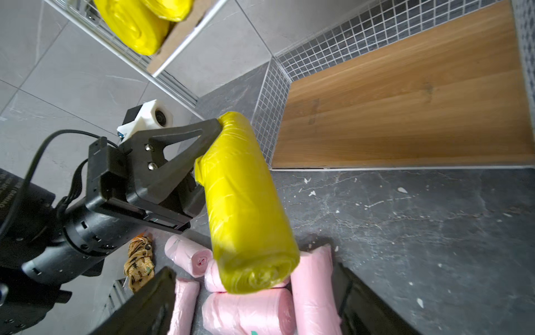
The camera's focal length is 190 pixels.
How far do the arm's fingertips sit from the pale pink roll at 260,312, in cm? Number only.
18.1

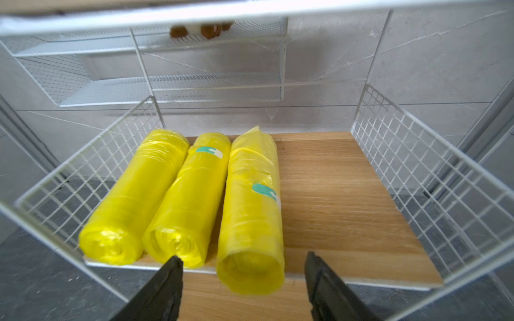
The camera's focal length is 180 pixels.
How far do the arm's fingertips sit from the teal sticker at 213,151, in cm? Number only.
11.9

